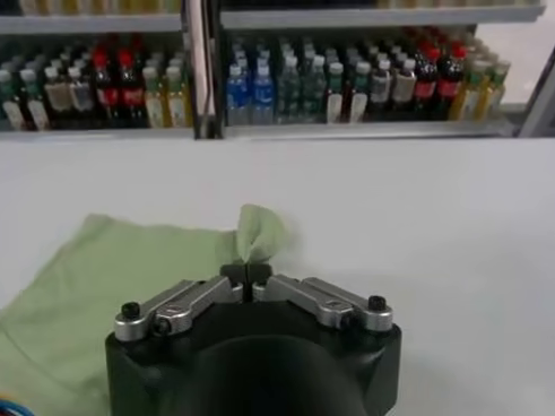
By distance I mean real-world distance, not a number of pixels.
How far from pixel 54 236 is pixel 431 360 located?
231mm

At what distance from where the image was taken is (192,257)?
0.26 metres

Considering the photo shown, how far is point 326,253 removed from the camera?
0.23 m

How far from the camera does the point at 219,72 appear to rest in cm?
105.6

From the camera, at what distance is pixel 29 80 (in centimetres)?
105.5

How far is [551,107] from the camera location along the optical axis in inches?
40.46

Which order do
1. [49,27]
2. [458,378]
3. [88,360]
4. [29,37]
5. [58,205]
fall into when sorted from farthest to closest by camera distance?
[29,37] > [49,27] > [58,205] > [88,360] > [458,378]

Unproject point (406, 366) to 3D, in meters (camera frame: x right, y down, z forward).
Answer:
(0.061, 0.075, 0.180)

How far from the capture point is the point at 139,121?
1.14 m

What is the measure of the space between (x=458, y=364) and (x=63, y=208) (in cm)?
25.9

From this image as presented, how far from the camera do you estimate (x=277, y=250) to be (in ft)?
0.81

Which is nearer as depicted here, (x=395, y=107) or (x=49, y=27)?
(x=49, y=27)

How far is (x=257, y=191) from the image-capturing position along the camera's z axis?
0.28 m

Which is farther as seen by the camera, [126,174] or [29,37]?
[29,37]

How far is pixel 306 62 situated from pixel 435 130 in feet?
1.46

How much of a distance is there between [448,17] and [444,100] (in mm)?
242

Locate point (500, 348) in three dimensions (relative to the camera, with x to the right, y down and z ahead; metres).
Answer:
(0.110, 0.070, 0.191)

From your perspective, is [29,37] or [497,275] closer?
[497,275]

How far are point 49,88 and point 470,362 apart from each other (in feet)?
4.04

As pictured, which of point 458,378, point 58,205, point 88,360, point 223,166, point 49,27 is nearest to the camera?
point 458,378

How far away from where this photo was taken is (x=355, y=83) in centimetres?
113.0

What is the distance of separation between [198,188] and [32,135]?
42.40 inches

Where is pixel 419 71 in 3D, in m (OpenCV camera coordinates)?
(0.417, -0.400, 1.129)
